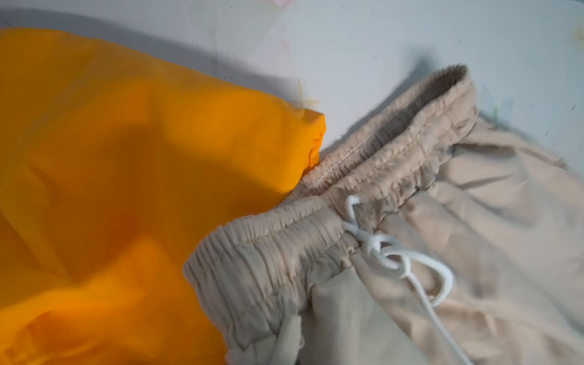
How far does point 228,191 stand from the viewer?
0.137 m

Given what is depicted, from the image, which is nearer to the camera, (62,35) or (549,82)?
(62,35)

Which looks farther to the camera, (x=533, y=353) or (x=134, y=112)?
(x=533, y=353)

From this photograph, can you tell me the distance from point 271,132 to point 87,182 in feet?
0.311

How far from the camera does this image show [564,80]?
1.085 ft

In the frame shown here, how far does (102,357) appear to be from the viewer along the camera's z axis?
12.0 centimetres

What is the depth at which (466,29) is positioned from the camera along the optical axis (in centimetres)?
28.3

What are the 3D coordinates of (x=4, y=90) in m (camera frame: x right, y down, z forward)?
(-0.140, -0.042, 0.120)

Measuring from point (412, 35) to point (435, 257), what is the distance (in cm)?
17.9

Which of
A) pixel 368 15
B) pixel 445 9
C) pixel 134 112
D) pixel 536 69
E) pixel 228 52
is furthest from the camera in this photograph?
pixel 536 69

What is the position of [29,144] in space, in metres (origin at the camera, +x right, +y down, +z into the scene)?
(-0.117, -0.016, 0.109)

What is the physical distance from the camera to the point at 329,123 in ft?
0.712

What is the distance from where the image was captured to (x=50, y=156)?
0.111 metres

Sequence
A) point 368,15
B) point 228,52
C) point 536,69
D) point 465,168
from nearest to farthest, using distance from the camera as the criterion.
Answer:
point 228,52 < point 465,168 < point 368,15 < point 536,69

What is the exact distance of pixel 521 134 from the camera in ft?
0.980

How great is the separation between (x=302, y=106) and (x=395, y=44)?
0.104 meters

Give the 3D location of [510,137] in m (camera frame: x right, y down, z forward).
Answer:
(0.173, -0.032, 0.242)

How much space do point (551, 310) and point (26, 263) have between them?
0.992ft

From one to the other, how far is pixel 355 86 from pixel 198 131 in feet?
0.471

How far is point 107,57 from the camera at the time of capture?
0.449 feet

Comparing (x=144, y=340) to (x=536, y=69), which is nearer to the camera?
(x=144, y=340)

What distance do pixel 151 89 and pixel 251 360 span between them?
0.393ft

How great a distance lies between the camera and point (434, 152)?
21.5 cm
